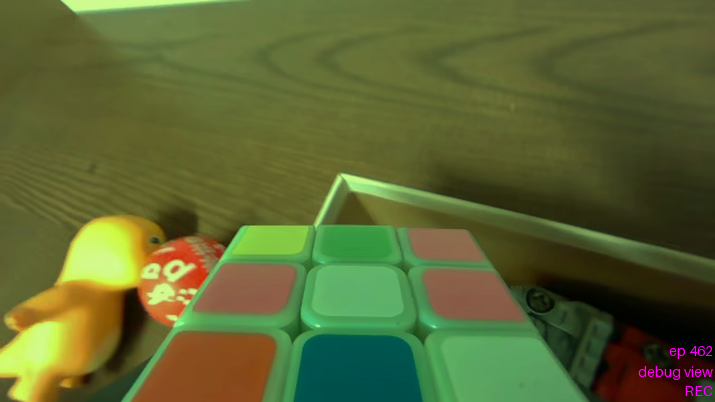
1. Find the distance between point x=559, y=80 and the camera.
10.5 in.
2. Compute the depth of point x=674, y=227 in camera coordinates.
8.0 in.
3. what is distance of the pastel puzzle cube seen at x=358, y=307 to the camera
2.9 in.
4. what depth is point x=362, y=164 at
11.5 in.
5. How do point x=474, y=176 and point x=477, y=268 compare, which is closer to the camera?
Point x=477, y=268.
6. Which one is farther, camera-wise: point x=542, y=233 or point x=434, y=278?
Point x=542, y=233.
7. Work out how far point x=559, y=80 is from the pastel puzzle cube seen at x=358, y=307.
10.6 in.
